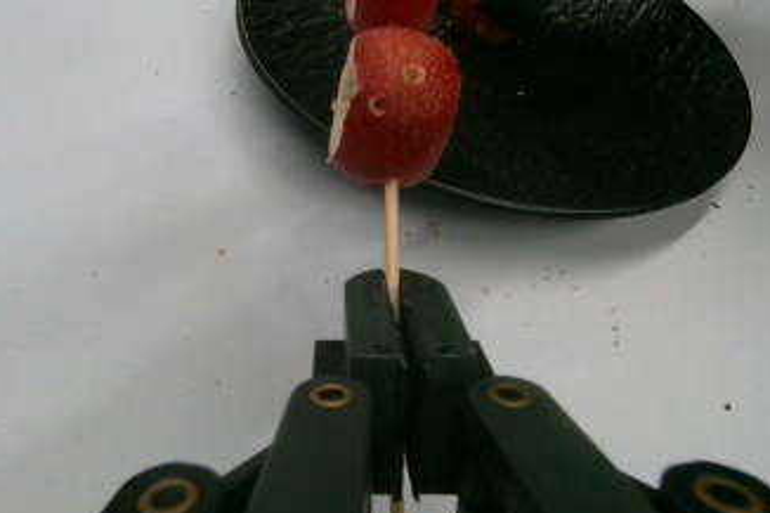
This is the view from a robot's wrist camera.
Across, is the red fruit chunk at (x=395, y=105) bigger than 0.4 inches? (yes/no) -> yes
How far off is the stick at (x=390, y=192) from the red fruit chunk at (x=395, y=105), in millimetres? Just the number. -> 20
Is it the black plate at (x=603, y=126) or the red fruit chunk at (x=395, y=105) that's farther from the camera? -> black plate
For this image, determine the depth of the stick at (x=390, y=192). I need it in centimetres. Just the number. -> 10.8
